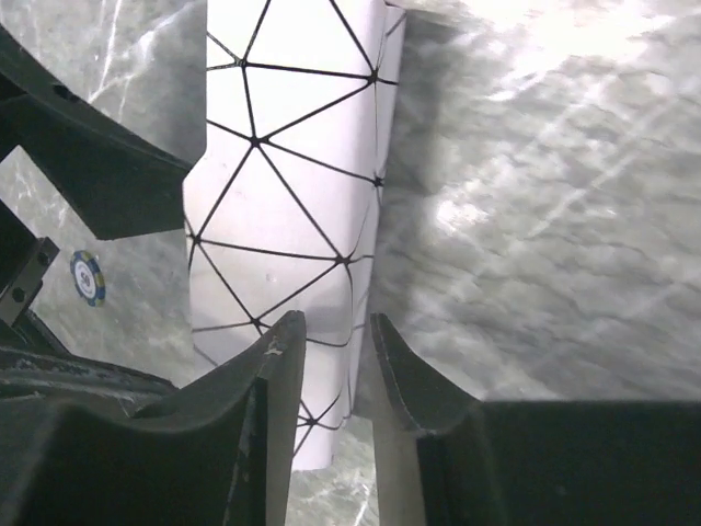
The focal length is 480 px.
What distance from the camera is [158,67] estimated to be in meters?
0.225

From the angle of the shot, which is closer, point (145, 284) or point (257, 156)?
point (257, 156)

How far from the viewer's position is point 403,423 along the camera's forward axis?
6.4 centimetres

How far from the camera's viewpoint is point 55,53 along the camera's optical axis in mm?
277

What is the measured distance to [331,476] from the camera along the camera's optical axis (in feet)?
0.753

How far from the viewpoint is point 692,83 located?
0.111m

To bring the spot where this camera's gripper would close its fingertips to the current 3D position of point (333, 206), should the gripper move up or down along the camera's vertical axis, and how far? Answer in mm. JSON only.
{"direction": "up", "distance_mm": 35}

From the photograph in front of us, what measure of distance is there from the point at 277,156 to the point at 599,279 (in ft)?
0.324

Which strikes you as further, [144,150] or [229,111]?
[144,150]

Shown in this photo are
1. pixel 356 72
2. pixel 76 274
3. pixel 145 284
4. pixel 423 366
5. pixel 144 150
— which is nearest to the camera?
pixel 423 366

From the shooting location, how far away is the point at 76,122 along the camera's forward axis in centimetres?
17.7

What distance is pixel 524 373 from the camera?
0.156m

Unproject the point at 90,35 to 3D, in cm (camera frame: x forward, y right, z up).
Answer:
(25.1, -13.9, 12.1)

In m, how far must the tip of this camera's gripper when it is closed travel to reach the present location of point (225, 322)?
0.038

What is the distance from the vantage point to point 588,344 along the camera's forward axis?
141mm

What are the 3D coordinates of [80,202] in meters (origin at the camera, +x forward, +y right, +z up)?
(0.202, -0.115, 0.026)

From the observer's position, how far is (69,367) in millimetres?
123

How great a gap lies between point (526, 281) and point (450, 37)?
0.254 feet

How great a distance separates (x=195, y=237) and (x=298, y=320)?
0.143ft

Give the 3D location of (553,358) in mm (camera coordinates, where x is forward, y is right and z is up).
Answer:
(149, 64, -30)

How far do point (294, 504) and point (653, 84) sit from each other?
0.807ft

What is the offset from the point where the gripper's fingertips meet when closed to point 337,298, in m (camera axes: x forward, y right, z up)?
(0.001, 0.001, 0.007)

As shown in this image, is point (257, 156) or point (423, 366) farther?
point (257, 156)

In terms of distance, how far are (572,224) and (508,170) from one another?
2.4 centimetres

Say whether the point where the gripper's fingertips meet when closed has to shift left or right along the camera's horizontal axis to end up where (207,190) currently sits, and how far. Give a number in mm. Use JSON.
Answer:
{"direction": "left", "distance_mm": 38}

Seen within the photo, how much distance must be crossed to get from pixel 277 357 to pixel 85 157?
136 millimetres

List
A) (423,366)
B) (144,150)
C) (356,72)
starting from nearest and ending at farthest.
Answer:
(423,366), (356,72), (144,150)
